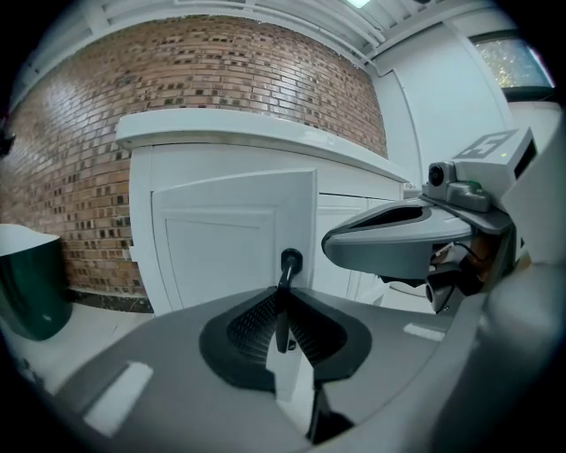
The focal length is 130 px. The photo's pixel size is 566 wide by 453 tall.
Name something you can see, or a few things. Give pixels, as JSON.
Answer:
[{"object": "brick wall", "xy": [80, 133]}]

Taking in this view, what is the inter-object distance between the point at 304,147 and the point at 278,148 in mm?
57

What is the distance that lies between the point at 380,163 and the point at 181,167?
0.545 m

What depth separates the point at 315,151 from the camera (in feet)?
0.925

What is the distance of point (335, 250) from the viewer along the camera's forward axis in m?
0.091

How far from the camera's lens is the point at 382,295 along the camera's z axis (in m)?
0.594

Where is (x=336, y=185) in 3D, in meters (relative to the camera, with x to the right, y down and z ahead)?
(0.147, -0.107, 0.346)

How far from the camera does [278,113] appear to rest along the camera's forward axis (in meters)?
0.698

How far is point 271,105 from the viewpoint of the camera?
2.209ft

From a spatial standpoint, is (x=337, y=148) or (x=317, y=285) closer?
(x=337, y=148)

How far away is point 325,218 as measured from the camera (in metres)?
0.348

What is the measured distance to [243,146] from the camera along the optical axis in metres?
0.241

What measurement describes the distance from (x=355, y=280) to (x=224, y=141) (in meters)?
0.578

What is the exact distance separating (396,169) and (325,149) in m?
0.385

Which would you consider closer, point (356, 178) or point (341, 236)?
point (341, 236)

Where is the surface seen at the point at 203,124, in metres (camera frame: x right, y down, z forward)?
(-0.131, -0.165, 0.171)

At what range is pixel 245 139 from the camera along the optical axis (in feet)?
0.720

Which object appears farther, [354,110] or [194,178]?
[354,110]
